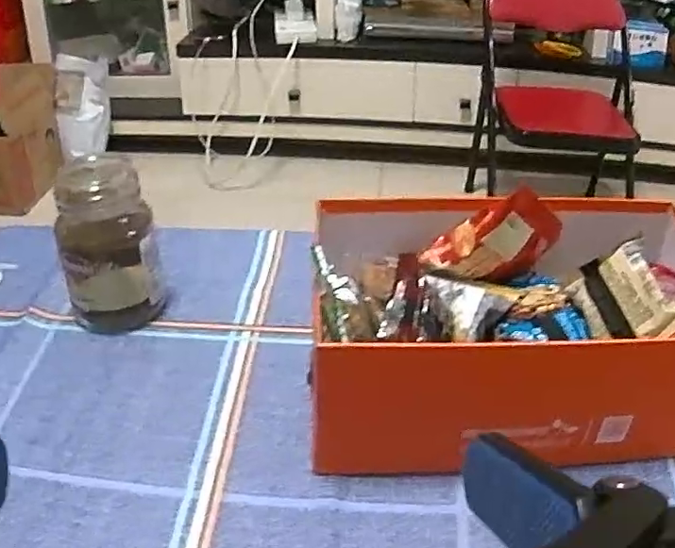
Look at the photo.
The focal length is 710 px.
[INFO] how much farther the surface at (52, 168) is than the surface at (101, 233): 111cm
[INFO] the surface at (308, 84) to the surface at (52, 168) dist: 65cm
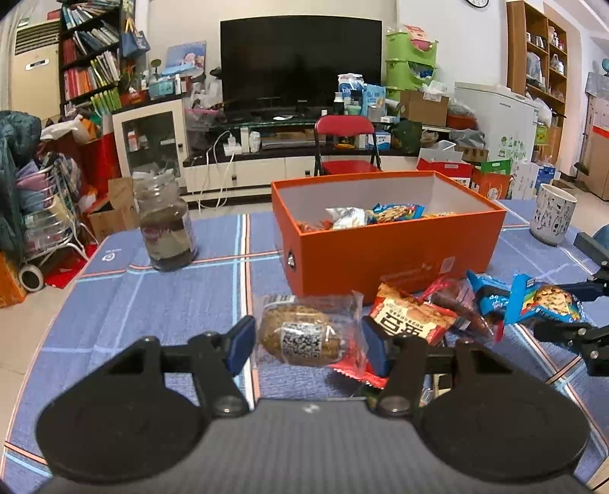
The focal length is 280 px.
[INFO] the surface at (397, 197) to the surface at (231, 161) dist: 120cm
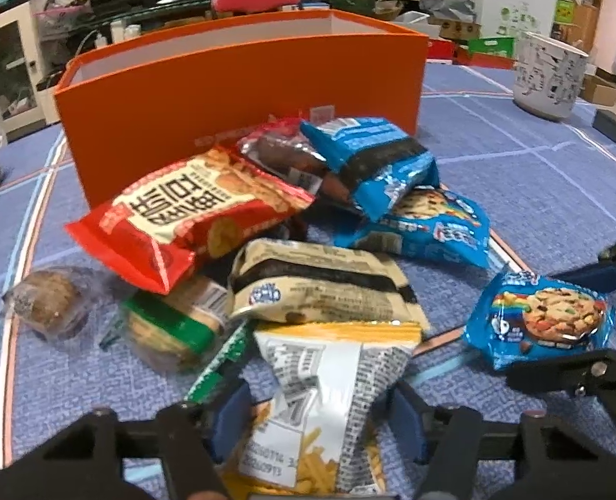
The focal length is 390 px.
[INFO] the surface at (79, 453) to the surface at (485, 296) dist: 18cm
